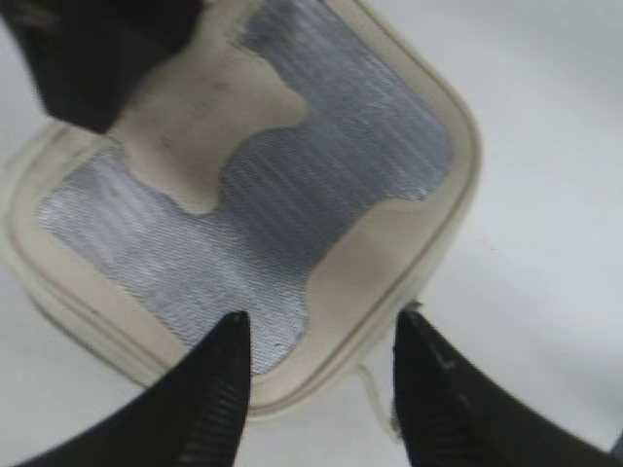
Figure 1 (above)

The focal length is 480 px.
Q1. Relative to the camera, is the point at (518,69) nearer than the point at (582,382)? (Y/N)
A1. N.

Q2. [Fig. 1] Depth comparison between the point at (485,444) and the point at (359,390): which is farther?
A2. The point at (359,390).

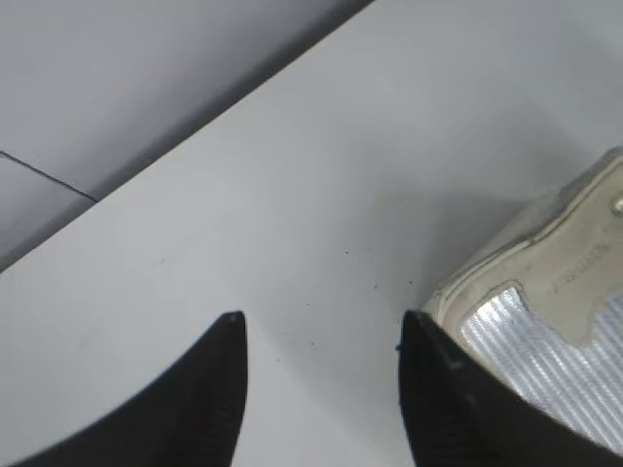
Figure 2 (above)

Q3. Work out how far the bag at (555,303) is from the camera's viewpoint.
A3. 27.0 centimetres.

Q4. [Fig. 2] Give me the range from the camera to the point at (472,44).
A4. 46.0 centimetres.

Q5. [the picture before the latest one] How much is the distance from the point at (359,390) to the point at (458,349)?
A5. 7.3 centimetres.

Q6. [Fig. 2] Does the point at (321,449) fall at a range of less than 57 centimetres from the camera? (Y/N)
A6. Y.

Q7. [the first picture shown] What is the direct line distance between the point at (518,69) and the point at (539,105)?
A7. 3.4 centimetres.

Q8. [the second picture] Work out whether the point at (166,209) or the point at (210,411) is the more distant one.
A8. The point at (166,209).

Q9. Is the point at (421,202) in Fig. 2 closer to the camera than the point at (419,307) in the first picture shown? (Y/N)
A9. N.

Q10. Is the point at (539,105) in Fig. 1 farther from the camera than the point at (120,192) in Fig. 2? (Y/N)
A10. N.

